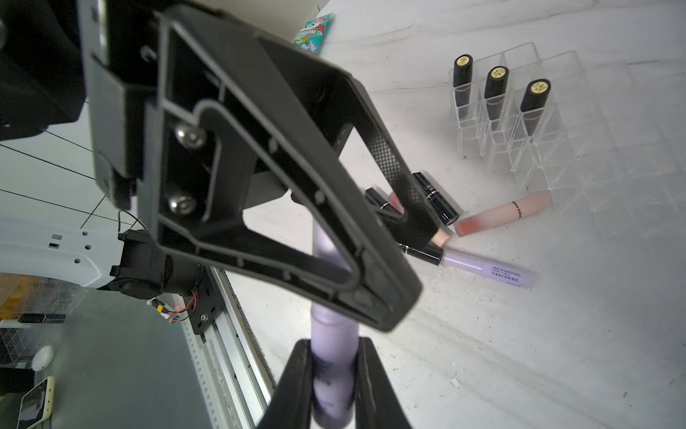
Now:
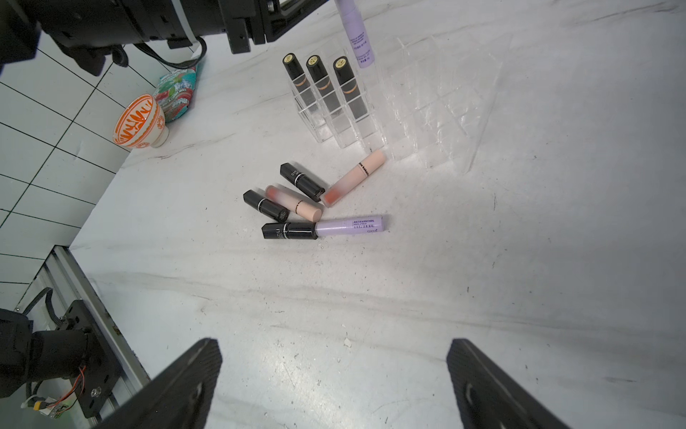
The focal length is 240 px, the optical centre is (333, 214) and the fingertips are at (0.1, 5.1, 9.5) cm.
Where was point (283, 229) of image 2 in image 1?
[406, 245]
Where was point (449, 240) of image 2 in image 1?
[612, 331]
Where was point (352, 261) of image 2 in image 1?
[476, 303]
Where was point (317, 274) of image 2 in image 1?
[432, 301]
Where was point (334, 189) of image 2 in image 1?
[474, 221]
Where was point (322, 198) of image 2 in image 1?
[454, 225]
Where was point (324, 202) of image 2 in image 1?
[456, 230]
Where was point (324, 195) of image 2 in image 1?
[460, 223]
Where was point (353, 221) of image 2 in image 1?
[492, 266]
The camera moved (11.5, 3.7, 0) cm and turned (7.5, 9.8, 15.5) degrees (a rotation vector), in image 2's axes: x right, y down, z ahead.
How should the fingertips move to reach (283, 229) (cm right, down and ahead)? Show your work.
In image 1: (406, 245)
Lens distortion: small
With the camera's turn undone = (406, 245) rotated by (-7.5, -9.8, -15.5) degrees = (374, 260)
Disparity in x = 374 - 283 = 91 px
Pixels from centre = 374 - 333 = 41 px
Depth = (focal length · move right - pixels from centre · move ahead) / disparity = (240 · 11.5 - 41 · 0) / 91 = (2760 - 0) / 91 = 2760 / 91 = 30.3 cm
Right of the camera ≈ -6.3 cm
Down from the camera ≈ 1.7 cm
From the fingertips = (right, down, depth) - fingertips = (-6.3, 1.7, 30.3) - (0.1, 5.1, 9.5) = (-6.4, -3.4, 20.8) cm
Would the fingertips close on that exact spot? no
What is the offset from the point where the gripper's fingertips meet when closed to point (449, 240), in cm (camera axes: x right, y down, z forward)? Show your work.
In image 1: (612, 331)
Lens distortion: small
With the camera's turn undone = (612, 331) rotated by (-7.5, -9.8, -15.5) degrees = (562, 282)
Disparity in x = 562 - 449 = 113 px
Pixels from centre = 562 - 333 = 229 px
Depth = (focal length · move right - pixels from centre · move ahead) / disparity = (240 · 11.5 - 229 · 0) / 113 = (2760 - 0) / 113 = 2760 / 113 = 24.4 cm
Right of the camera = (x - centre x) · depth / focal length = (449 - 333) · 24.4 / 240 = 11.8 cm
Down from the camera = (y - centre y) · depth / focal length = (240 - 214) · 24.4 / 240 = 2.6 cm
From the fingertips = (right, down, depth) - fingertips = (11.8, 2.6, 24.4) - (0.1, 5.1, 9.5) = (11.7, -2.5, 14.9) cm
Would the fingertips close on that exact spot? no
